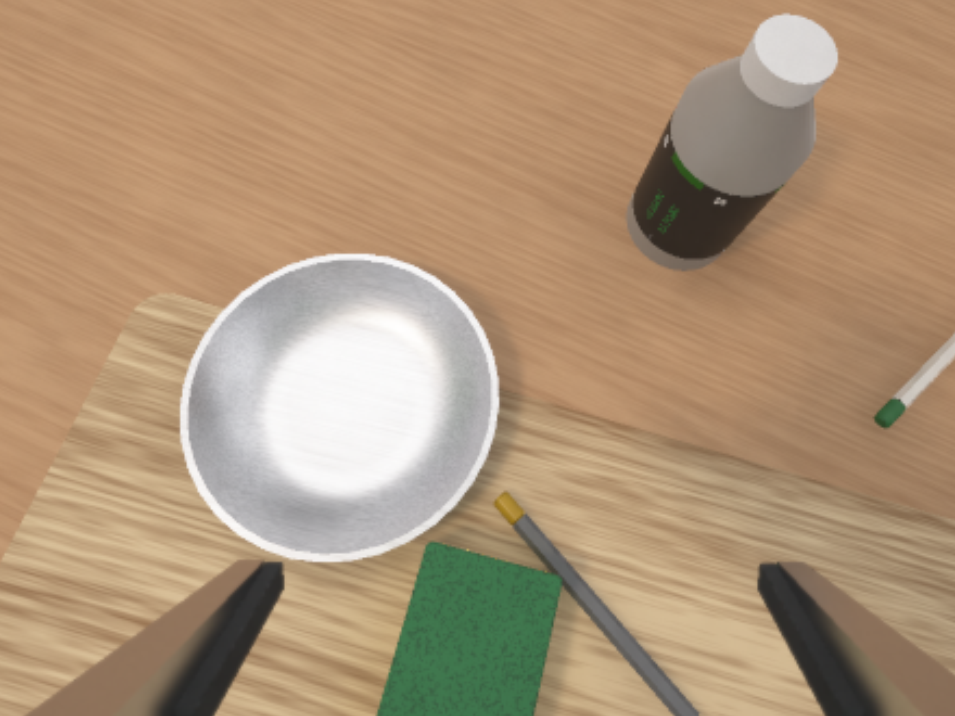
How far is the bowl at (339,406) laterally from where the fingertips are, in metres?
left by 0.083

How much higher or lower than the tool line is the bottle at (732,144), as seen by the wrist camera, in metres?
up by 0.061

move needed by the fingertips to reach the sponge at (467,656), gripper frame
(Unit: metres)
left by 0.021, down by 0.126 and forward by 0.134

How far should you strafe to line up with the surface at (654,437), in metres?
right by 0.061

